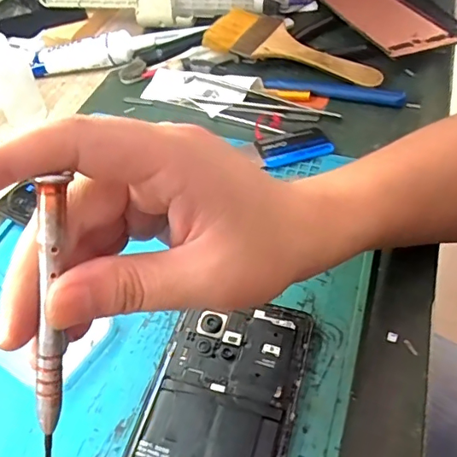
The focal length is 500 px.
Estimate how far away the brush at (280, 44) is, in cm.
45.7
